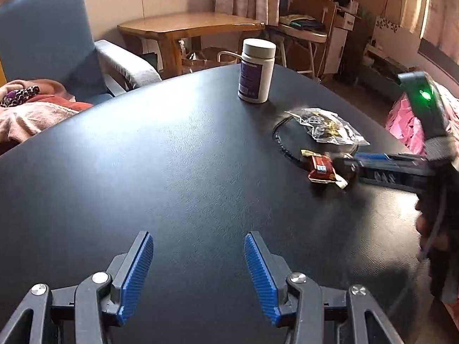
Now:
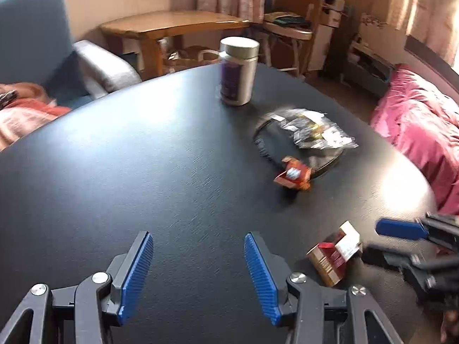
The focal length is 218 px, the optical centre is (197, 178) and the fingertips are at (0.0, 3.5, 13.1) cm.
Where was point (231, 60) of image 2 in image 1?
[250, 60]
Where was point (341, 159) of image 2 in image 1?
[355, 156]
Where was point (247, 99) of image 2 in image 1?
[266, 97]
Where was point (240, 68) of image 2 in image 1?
[260, 67]
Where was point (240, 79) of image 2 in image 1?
[260, 78]
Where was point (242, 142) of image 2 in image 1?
[261, 138]
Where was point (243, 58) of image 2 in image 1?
[262, 58]
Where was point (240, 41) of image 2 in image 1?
[259, 42]
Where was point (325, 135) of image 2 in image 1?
[341, 132]
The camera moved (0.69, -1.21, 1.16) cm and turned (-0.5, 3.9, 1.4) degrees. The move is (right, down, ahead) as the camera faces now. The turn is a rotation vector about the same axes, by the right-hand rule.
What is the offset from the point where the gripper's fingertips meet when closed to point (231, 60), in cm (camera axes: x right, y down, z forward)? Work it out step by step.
In image 1: (250, 60)
Lens distortion: too large to triangulate
Depth ≈ 25.9 cm
Right of the camera ≈ 4.5 cm
Down from the camera ≈ -15.8 cm
From the fingertips = (right, down, depth) - fingertips = (4.5, -15.8, 25.9) - (0.0, 3.5, 13.1) = (4.5, -19.3, 12.8) cm
Between the fingers? no
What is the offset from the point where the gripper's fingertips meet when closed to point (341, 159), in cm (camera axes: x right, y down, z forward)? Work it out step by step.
In image 1: (355, 156)
Lens distortion: too large to triangulate
Depth ≈ 25.0 cm
Right of the camera ≈ 19.6 cm
Down from the camera ≈ -2.5 cm
From the fingertips = (right, down, depth) - fingertips = (19.6, -2.5, 25.0) - (0.0, 3.5, 13.1) = (19.6, -6.0, 11.9) cm
Between the fingers? no
